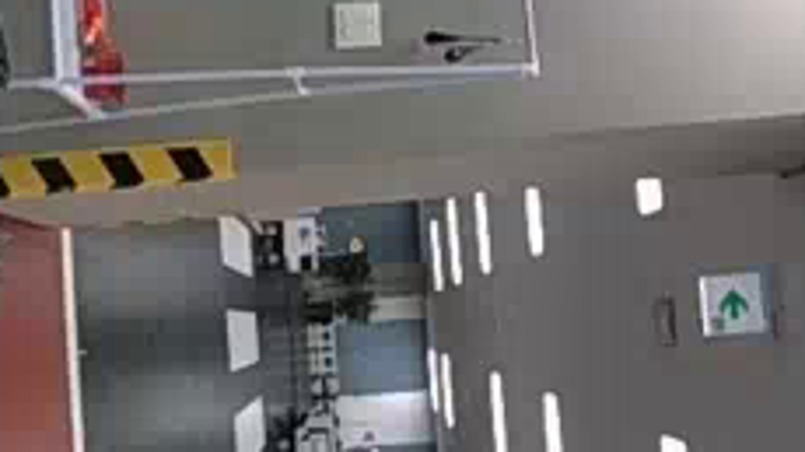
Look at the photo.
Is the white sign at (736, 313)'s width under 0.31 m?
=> yep
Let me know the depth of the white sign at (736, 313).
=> ~2.84 m
